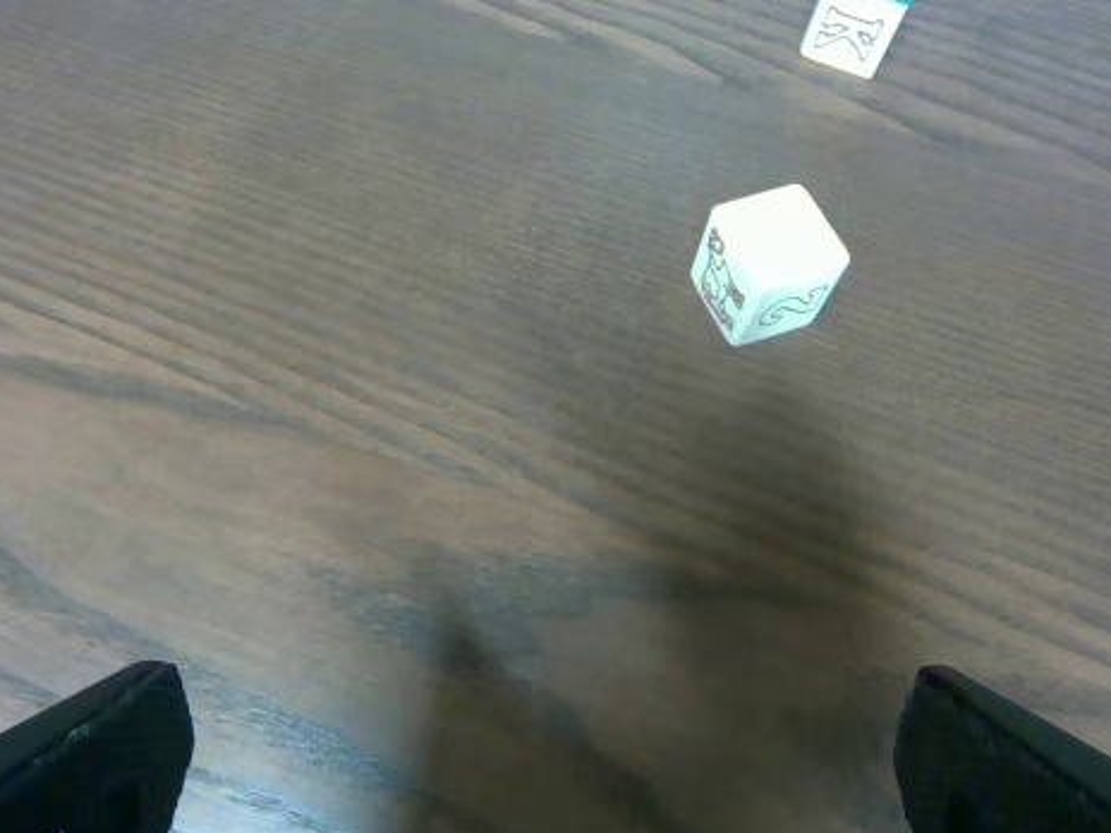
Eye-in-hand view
How wide does the hand have to open to take the white block at <774, 259>? (Unit: centimetres)
Answer: 3.9
Report the depth value at the white block at <774, 259>. (Unit: centimetres)
Answer: 20.8
